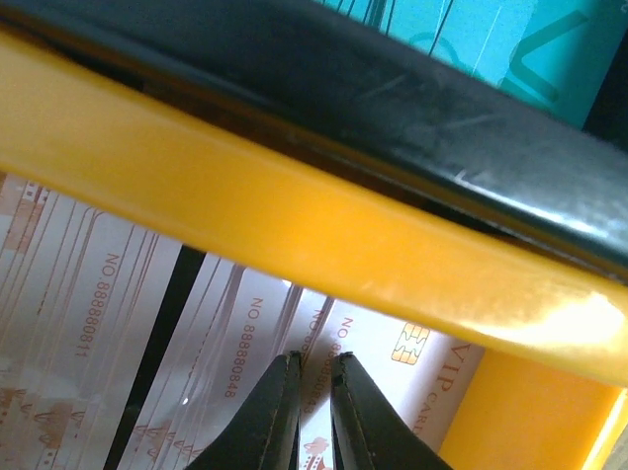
Length of the straight line joining point (565, 440) and point (235, 354)?
Options: 116 mm | 83 mm
=> 83 mm
What's the camera's distance to point (561, 385)?
Options: 158 mm | 53 mm | 92 mm
=> 92 mm
Let me know whether point (565, 440) is farther from the camera than 50 mm.
Options: No | Yes
=> Yes
delta depth point (548, 444) vs point (256, 411)?
Options: 57 mm | 26 mm
=> 26 mm
Which is the more faraway one, point (560, 67) or point (365, 132)?
Options: point (365, 132) | point (560, 67)
=> point (560, 67)
